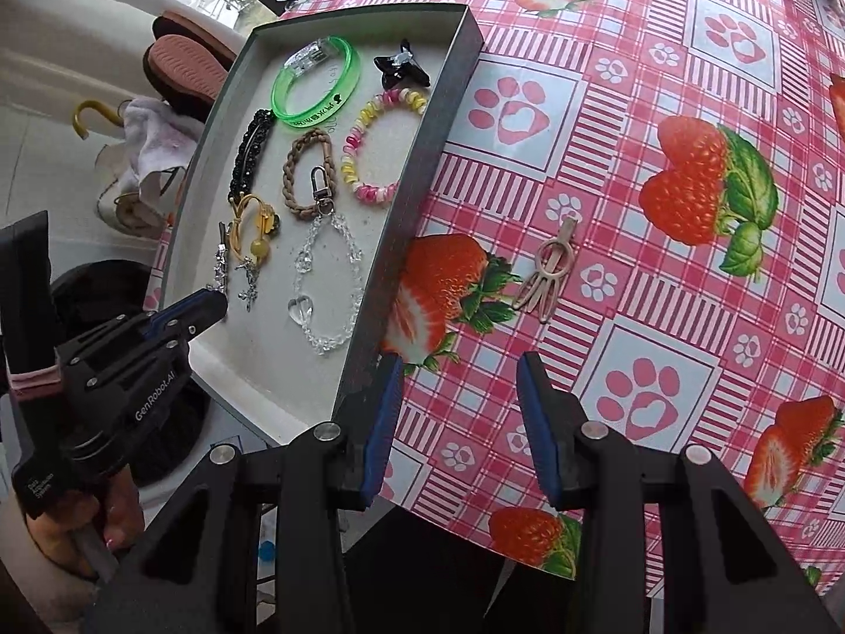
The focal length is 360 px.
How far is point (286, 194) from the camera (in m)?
0.226
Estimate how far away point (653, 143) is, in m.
0.170
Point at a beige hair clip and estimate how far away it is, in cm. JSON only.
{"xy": [547, 272], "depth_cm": 18.0}
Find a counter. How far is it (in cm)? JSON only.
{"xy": [673, 67], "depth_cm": 16.6}
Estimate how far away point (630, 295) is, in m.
0.171
